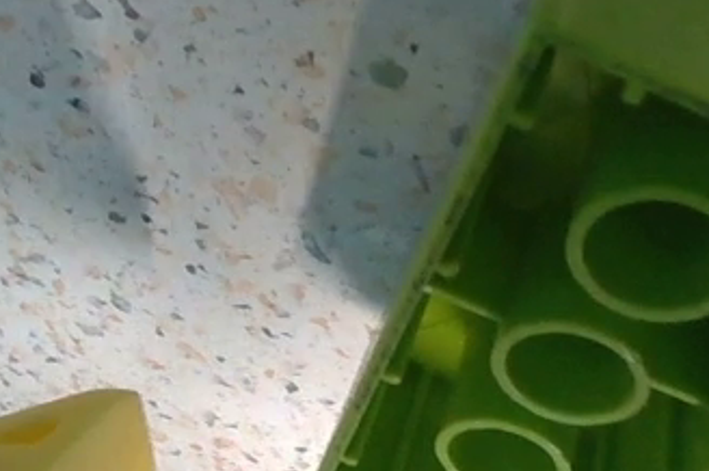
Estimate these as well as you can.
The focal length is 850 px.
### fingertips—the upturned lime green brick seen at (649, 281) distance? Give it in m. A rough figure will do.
0.04

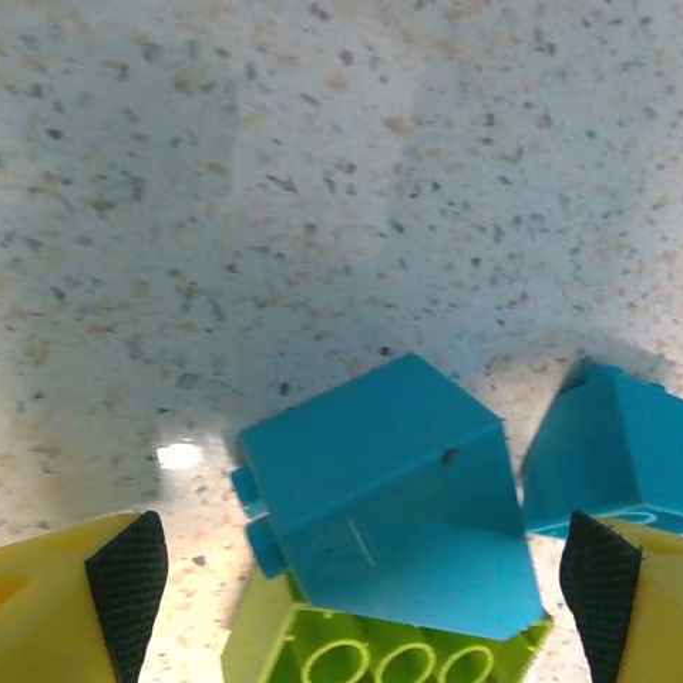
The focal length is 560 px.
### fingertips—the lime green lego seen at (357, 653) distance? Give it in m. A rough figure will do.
0.03

